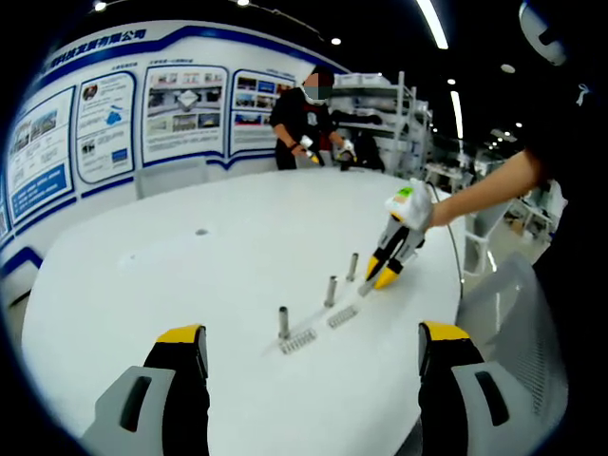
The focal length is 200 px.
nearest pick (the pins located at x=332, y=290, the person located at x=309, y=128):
pins
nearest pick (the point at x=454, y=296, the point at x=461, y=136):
point at x=454, y=296
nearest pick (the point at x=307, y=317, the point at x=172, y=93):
point at x=307, y=317
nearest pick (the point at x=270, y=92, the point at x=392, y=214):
point at x=392, y=214
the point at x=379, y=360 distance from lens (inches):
8.8
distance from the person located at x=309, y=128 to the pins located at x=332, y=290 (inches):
55.8
